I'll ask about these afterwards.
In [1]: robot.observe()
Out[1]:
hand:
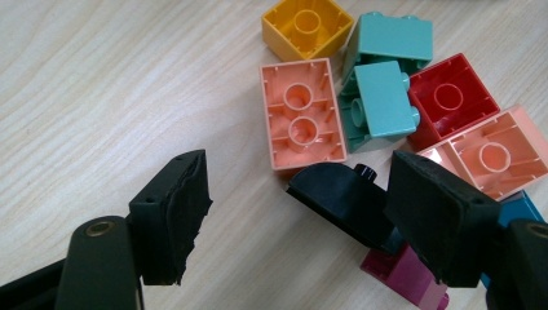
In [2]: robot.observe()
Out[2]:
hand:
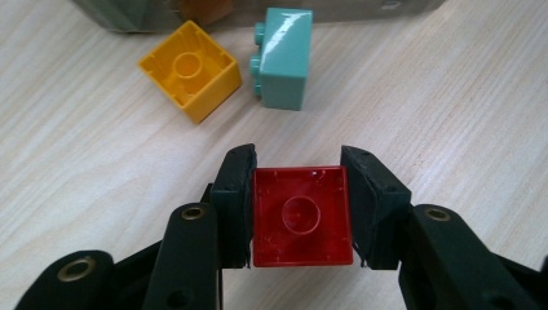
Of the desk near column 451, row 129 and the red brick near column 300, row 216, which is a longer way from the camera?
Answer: The desk
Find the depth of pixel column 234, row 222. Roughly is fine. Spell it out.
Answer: Seventy-six millimetres
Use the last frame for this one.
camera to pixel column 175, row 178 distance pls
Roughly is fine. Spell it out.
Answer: One hundred thirty-two millimetres
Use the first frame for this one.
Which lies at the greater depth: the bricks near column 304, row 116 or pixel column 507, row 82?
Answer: Pixel column 507, row 82
